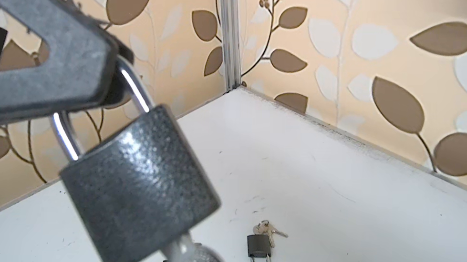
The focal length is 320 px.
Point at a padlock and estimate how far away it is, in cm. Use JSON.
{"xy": [138, 186], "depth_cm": 7.4}
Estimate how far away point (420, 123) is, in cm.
57.7
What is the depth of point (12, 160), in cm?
63.5
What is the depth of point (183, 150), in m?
0.08
